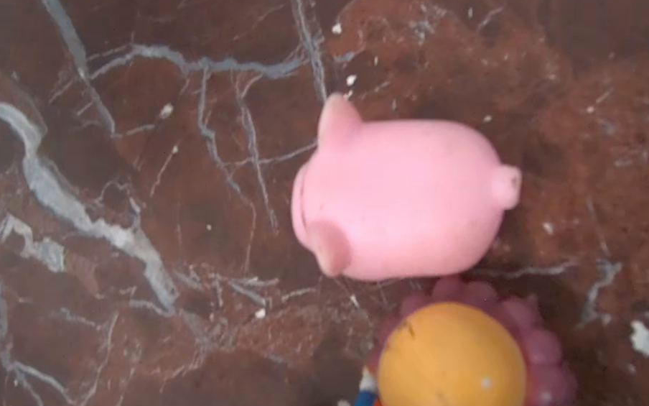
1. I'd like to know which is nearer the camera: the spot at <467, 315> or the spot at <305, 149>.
The spot at <467, 315>.
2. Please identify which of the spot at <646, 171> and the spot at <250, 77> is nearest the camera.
The spot at <646, 171>.
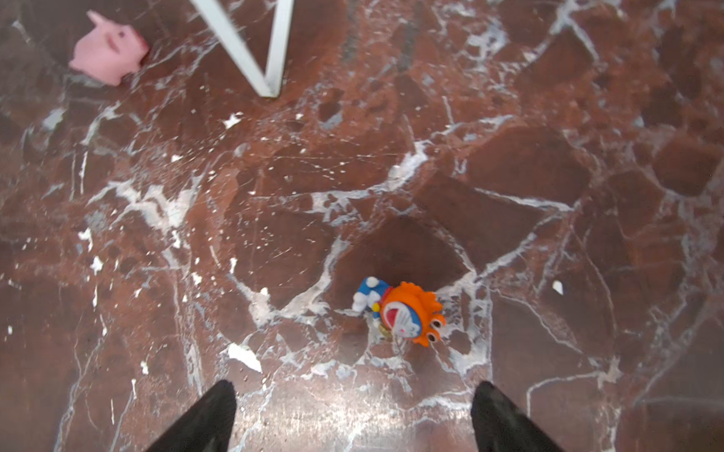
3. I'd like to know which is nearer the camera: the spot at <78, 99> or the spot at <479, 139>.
The spot at <479, 139>.
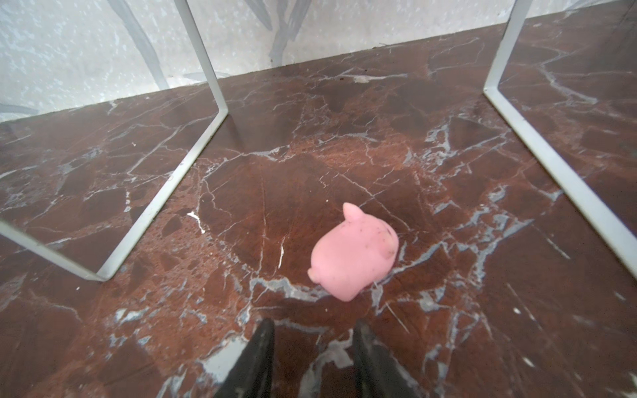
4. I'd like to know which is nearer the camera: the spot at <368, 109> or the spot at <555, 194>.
The spot at <555, 194>.
